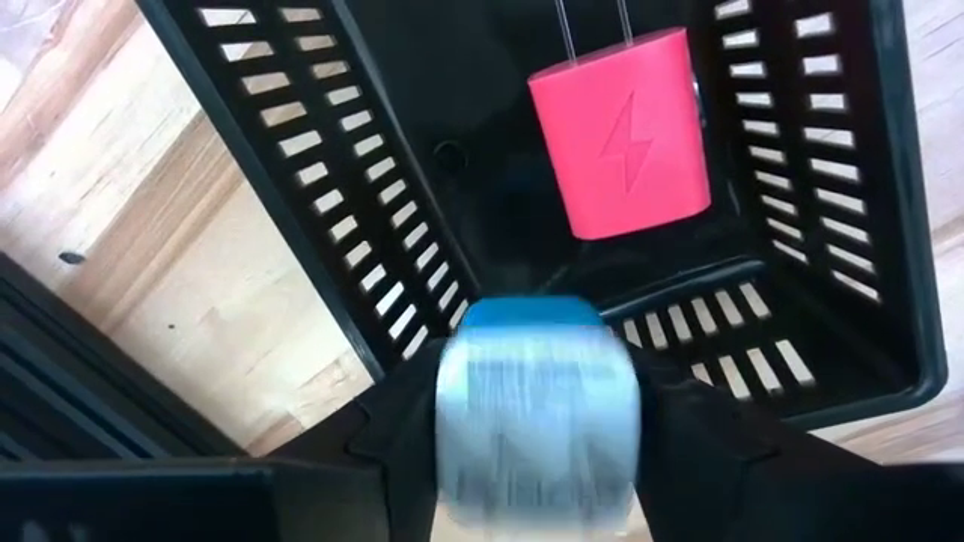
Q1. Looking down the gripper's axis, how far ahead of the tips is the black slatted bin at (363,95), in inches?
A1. 2.2 inches.

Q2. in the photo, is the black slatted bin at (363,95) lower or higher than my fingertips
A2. Higher.

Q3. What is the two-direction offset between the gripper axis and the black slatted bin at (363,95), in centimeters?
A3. 4.7 centimeters to the left / 5.7 centimeters up.

